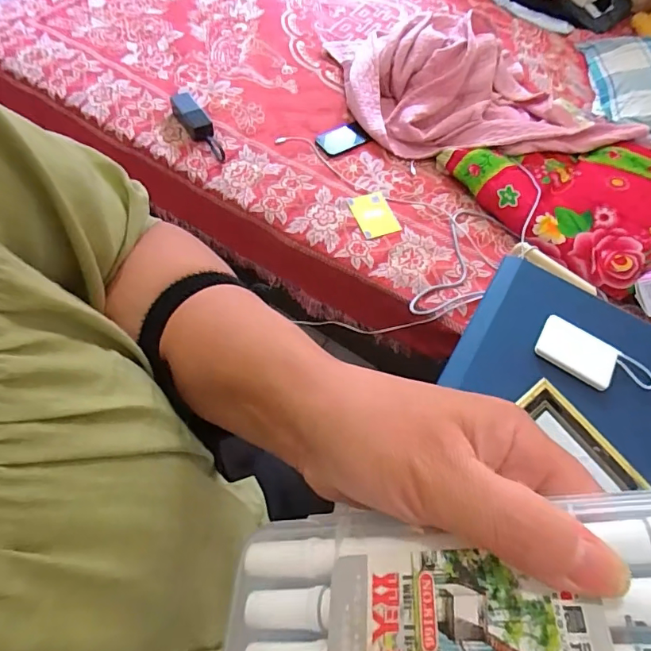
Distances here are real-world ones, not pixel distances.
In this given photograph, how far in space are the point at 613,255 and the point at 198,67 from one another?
1354 millimetres

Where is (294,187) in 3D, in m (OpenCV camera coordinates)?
(-0.078, -0.373, 1.211)

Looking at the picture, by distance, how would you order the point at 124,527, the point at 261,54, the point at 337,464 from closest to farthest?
the point at 337,464, the point at 124,527, the point at 261,54

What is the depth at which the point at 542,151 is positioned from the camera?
1.256m

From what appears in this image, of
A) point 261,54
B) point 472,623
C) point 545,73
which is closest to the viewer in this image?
point 472,623

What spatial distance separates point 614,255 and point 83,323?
1158mm

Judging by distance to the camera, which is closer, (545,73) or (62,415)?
(62,415)

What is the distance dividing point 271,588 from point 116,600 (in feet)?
0.179

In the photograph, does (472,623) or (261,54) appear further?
(261,54)

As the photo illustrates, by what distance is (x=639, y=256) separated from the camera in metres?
1.011

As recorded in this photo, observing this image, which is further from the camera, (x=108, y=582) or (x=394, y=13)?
(x=394, y=13)

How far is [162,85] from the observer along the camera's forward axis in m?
1.390

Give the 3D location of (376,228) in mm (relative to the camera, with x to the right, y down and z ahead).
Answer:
(132, -251, 1138)

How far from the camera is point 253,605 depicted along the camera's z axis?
0.178 m

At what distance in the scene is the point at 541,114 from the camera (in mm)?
1317

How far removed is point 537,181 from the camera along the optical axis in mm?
1191

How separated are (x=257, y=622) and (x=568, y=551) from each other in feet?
0.345

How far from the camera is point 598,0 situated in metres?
1.834

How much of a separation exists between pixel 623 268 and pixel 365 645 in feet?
3.700

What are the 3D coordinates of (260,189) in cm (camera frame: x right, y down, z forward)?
(-16.5, -36.6, 120.9)

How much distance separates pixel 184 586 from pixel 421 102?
1.382 meters

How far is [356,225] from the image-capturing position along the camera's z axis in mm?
1147

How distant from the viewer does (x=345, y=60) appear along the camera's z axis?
1.480m
